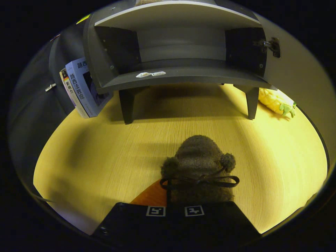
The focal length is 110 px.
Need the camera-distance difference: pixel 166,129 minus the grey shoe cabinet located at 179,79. 7.9 cm
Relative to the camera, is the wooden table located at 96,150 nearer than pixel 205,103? Yep
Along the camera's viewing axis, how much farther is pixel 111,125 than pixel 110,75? 8.4 cm
